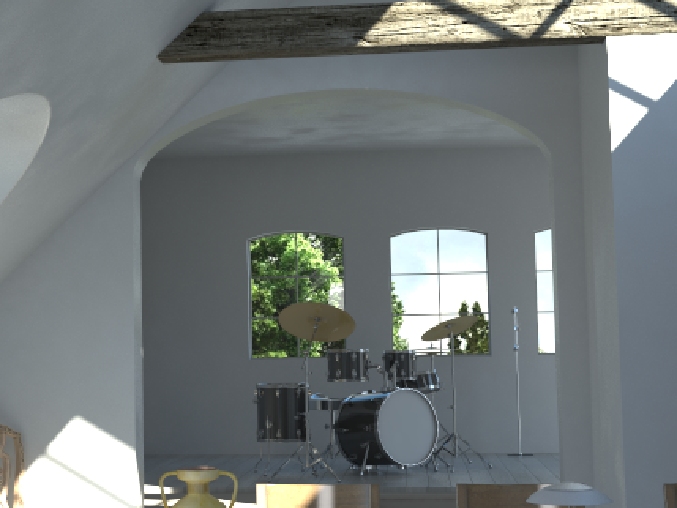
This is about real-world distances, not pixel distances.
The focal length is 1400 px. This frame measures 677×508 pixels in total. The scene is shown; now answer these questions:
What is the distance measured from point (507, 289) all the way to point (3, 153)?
734 centimetres

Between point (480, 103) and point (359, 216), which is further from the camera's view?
point (359, 216)

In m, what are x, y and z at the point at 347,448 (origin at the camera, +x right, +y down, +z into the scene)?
(0.07, 1.59, 11.52)

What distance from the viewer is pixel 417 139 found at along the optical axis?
13093 mm

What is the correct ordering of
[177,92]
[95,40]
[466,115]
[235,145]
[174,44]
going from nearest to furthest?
[95,40] < [174,44] < [177,92] < [466,115] < [235,145]

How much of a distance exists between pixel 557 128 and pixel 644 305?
171cm

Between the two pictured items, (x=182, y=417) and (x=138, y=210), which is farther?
(x=182, y=417)

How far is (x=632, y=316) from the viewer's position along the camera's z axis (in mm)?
7213

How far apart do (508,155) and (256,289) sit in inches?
110

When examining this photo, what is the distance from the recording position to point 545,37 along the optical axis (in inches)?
289

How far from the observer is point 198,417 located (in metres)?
13.7

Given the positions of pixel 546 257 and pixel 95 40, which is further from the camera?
pixel 546 257

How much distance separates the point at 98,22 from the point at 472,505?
2.80 m

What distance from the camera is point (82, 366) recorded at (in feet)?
28.3

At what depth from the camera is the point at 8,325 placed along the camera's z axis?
8.67 meters

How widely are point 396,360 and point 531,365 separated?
2.34 metres

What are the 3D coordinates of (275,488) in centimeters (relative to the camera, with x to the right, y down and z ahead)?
(-24, 89, 530)

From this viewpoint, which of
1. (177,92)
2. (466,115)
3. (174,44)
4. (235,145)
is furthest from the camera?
(235,145)

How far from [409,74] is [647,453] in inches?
110

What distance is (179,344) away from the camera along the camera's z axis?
13.8 metres

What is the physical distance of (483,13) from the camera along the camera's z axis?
24.2 feet

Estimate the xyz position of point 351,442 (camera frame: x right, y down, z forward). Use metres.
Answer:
(0.10, 1.53, 11.46)

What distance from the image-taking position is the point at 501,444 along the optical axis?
1357cm
